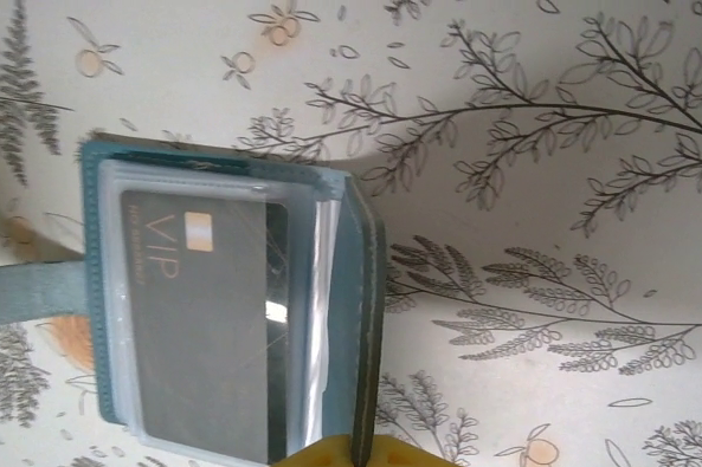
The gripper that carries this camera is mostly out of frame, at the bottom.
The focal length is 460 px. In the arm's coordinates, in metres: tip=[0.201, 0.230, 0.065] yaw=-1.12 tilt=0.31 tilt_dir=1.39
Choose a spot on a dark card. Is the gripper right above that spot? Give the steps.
Dark card: pixel (207, 319)
Where the gripper would land: (400, 353)
Error right in the image ~ -0.057 m
Error up in the image ~ 0.013 m
Image right, in the arm's axes = (cos(yaw), sin(yaw)) = (cos(-1.12), sin(-1.12)) = (0.436, -0.900)
Image up, in the arm's axes = (-sin(yaw), cos(yaw)) = (0.900, 0.436)
Move = error right * image right + error up * image up = -0.057 * (0.436, -0.900) + 0.013 * (0.900, 0.436) = (-0.013, 0.057) m
New position = tip + move = (0.201, 0.230) + (-0.013, 0.057) = (0.188, 0.287) m
Distance to move = sqrt((-0.013)**2 + 0.057**2) = 0.058 m
Lined up (within 0.02 m)? 0.058 >= 0.02, so no
